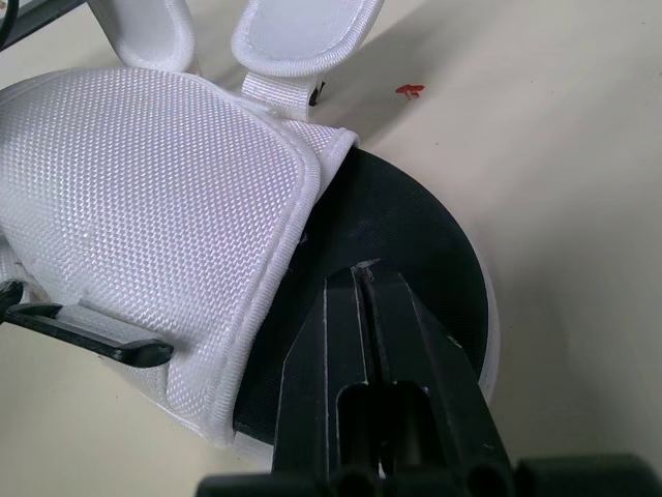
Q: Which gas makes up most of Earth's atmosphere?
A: Nitrogen makes up most of Earth's atmosphere, at about 78 percent.
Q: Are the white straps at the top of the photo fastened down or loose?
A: They are loose, with their ends sticking out away from the white woven part.
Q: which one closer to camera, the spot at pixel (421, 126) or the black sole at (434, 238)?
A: The black sole at (434, 238)
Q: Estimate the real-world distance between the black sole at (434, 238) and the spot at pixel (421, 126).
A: Approx. 5.4 centimeters
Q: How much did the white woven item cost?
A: The photo gives no way to tell what it cost.
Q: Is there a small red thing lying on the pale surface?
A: Yes, a small red thing lies on the surface near the top of the photo.
